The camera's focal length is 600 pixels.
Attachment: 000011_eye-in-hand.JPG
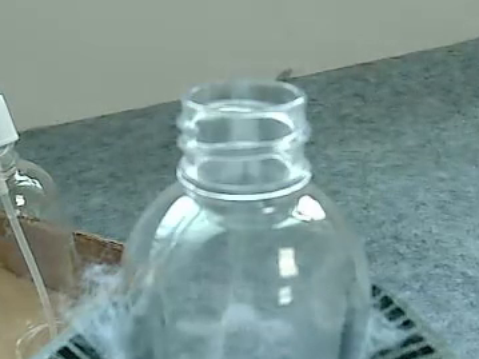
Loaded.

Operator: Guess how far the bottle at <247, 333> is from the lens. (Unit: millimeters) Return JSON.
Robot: {"estimate_mm": 100}
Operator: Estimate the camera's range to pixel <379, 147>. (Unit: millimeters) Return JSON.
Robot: {"estimate_mm": 409}
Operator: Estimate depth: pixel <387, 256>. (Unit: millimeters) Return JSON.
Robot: {"estimate_mm": 316}
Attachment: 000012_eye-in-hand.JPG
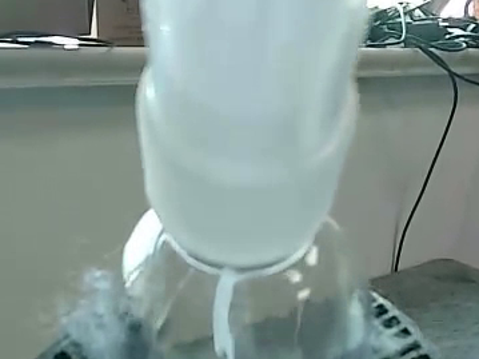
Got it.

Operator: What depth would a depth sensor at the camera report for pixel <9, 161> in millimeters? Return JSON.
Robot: {"estimate_mm": 467}
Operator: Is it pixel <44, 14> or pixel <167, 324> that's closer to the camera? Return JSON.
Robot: {"estimate": "pixel <167, 324>"}
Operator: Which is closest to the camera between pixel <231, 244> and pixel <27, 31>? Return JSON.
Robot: {"estimate": "pixel <231, 244>"}
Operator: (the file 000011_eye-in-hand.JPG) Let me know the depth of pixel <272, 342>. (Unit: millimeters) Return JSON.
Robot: {"estimate_mm": 100}
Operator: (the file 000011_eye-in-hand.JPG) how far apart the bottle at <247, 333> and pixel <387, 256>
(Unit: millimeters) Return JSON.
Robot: {"estimate_mm": 229}
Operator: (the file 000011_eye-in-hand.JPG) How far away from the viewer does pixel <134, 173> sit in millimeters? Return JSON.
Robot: {"estimate_mm": 396}
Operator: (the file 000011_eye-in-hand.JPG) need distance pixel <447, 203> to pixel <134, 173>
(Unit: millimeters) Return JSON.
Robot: {"estimate_mm": 193}
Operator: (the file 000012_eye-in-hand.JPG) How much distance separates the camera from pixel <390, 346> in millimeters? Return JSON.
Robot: {"estimate_mm": 103}
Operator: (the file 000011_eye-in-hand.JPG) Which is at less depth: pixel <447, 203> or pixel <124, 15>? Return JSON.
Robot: {"estimate": "pixel <447, 203>"}
